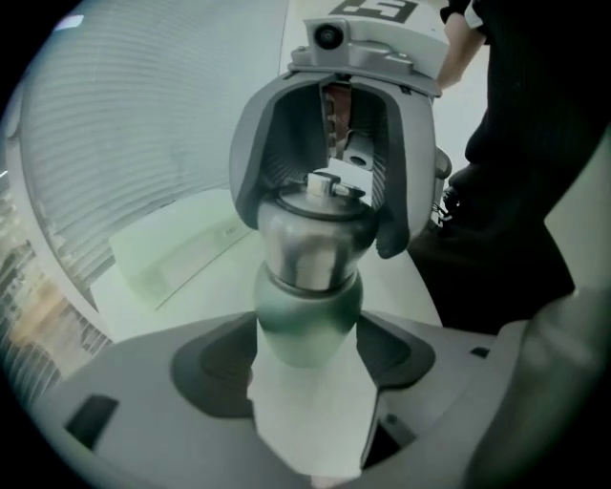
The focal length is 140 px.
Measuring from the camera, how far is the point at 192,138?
0.298 meters

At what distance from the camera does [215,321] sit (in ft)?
0.197

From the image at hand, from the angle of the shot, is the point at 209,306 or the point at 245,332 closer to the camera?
the point at 245,332

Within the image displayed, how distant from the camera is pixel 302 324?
63mm

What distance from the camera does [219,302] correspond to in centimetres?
15.1

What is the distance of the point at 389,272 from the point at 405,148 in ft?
0.721

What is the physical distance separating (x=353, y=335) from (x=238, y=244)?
8.99 inches

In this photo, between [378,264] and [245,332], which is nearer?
[245,332]

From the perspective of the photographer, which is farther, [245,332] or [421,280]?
[421,280]

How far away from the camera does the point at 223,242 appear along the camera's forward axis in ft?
0.725

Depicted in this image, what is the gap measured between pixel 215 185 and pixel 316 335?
564mm

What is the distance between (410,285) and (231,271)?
0.911 feet

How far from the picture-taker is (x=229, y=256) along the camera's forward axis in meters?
0.220

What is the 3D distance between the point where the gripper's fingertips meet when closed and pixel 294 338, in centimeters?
4.3

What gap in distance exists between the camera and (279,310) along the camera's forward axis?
64 mm

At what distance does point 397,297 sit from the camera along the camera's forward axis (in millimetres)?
180

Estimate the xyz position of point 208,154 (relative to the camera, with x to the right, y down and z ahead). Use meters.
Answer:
(-0.323, -0.296, 0.378)

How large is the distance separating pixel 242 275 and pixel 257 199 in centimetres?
15.9

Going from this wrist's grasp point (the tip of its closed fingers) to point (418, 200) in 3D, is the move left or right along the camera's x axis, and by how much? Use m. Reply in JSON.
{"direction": "right", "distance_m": 0.033}

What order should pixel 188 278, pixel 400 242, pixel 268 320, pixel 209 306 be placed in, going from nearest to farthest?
pixel 400 242
pixel 268 320
pixel 209 306
pixel 188 278

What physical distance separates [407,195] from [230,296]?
19.2cm

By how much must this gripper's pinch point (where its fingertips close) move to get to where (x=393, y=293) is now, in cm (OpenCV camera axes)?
(12.0, 2.0, 7.5)

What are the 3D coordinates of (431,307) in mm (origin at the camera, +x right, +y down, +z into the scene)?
(186, 95, 164)

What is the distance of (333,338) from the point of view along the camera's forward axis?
0.072m

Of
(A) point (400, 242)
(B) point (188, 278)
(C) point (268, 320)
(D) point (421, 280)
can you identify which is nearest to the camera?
(A) point (400, 242)

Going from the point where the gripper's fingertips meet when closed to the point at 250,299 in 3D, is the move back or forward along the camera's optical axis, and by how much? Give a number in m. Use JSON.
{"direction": "forward", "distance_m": 0.051}

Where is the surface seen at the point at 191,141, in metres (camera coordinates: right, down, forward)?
(-0.335, -0.297, 0.301)
